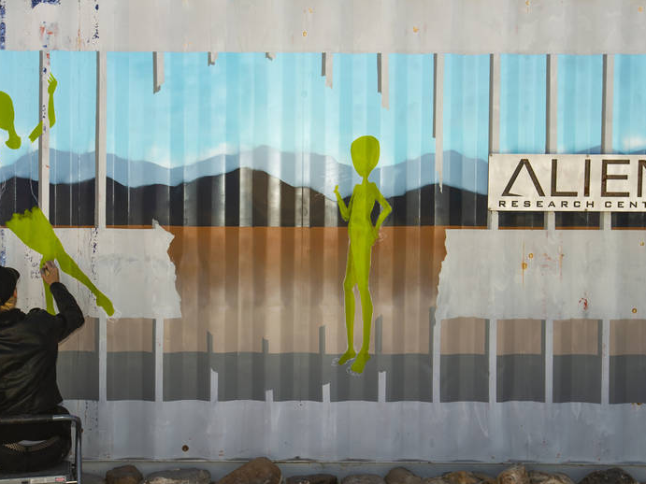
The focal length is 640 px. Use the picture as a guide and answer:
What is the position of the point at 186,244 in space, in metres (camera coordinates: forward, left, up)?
(4.32, 0.92, -0.02)

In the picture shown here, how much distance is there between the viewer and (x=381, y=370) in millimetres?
4374

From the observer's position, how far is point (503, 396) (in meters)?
4.41

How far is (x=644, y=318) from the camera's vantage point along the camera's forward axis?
442 cm

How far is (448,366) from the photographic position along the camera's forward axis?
4.39m

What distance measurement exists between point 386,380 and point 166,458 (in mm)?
1590

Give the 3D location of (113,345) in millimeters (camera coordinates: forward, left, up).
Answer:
(4313, 1421, -701)

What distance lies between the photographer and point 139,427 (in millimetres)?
4329

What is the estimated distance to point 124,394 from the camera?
4.32 meters

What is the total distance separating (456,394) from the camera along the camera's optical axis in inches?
173

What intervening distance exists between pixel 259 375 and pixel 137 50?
7.61 ft

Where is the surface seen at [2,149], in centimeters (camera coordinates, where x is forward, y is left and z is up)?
(426, 215, 62)

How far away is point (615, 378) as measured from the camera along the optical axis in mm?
4424

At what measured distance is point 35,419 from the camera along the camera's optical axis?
11.5ft

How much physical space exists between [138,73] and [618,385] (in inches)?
152

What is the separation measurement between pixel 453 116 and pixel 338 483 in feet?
8.53

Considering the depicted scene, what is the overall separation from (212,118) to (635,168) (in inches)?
112

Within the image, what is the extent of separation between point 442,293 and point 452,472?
1213 millimetres
